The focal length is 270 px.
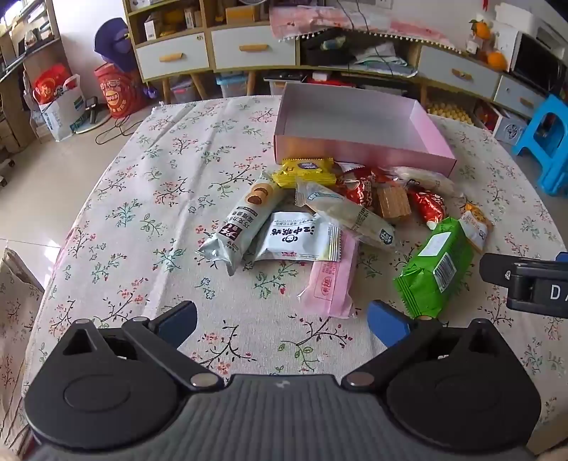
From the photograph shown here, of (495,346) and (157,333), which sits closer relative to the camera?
(495,346)

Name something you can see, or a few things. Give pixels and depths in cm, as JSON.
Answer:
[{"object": "pink pack", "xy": [332, 280], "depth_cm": 21.2}, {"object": "yellow pack", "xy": [307, 171], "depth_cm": 26.0}, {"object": "green pack", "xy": [435, 268], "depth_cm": 19.0}, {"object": "grey biscuit tube", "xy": [241, 223], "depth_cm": 24.9}, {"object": "empty pink box", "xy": [362, 153], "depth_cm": 30.8}, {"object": "white sachet", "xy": [302, 237], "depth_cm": 23.5}]

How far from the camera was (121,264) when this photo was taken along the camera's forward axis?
0.257 m

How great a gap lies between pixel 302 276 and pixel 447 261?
134 millimetres

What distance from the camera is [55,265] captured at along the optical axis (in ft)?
0.838

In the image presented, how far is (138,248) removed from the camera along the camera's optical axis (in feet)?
0.883

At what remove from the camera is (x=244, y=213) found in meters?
0.256

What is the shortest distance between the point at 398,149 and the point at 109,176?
427 mm

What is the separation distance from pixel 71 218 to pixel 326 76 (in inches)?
48.47

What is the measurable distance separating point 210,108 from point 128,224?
295 millimetres

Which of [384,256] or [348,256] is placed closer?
[348,256]

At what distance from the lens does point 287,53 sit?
918 mm

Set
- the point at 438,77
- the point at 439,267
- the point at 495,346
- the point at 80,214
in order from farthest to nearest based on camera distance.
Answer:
the point at 438,77, the point at 80,214, the point at 439,267, the point at 495,346

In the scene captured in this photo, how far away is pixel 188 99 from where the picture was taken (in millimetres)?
1158

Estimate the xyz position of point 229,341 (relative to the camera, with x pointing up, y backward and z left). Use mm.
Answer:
(-85, -210, 44)

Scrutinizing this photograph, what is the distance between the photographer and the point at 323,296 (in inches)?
8.14

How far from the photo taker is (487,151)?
386 millimetres

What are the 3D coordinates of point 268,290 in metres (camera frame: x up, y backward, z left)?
(-0.045, -0.237, 0.012)
